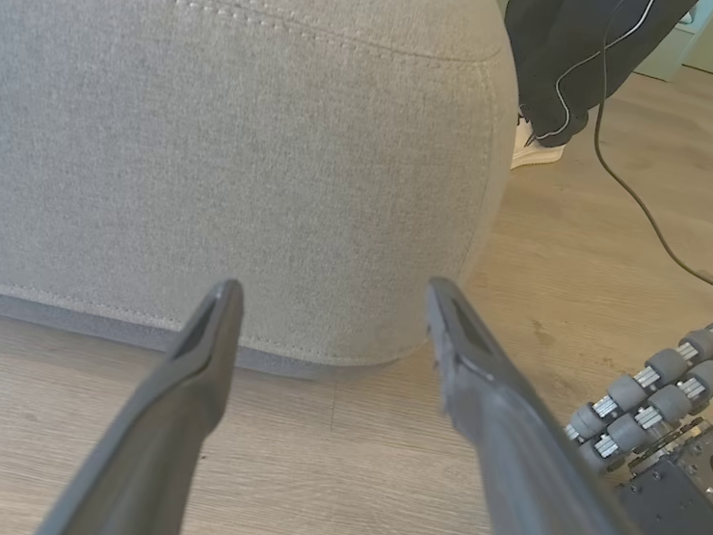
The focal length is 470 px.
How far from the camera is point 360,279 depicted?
290mm

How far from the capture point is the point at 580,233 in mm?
798

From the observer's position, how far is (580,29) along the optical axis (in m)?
0.705

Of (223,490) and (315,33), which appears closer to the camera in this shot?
(315,33)

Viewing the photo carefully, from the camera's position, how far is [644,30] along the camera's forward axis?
660 millimetres

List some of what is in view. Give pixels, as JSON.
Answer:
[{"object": "black cable", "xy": [660, 231]}]

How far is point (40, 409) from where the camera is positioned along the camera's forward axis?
0.391m

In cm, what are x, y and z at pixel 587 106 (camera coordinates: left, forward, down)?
(-40.0, 80.7, -28.0)

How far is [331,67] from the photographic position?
8.75 inches

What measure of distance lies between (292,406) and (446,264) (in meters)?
0.233

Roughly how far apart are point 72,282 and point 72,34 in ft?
0.555

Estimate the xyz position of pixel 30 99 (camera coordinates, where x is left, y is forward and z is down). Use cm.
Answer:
(16.4, 22.6, -8.4)

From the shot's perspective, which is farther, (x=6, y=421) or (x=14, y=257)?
(x=6, y=421)

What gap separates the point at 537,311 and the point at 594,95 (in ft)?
1.364

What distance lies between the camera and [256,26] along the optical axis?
8.44 inches

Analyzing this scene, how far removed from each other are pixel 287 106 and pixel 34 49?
0.124 m

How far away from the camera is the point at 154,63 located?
216mm

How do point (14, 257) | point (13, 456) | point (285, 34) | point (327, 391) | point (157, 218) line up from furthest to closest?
point (327, 391) → point (13, 456) → point (14, 257) → point (157, 218) → point (285, 34)
